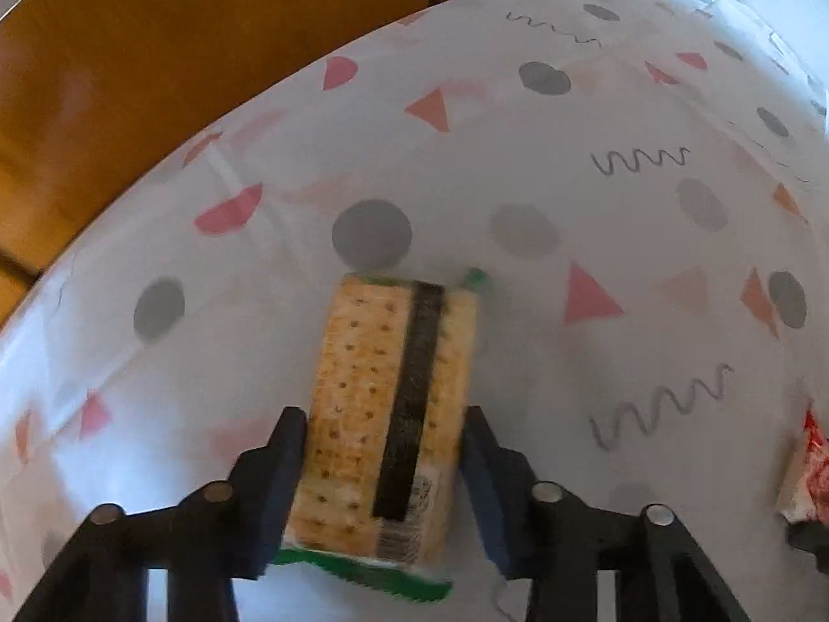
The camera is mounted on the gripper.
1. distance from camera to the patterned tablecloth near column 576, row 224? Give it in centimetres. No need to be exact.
14 centimetres
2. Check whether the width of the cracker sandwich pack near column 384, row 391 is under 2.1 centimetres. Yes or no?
No
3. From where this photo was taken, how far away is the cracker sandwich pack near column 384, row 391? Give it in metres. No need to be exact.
0.11 metres
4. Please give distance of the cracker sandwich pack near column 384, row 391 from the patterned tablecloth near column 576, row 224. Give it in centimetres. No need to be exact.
10 centimetres
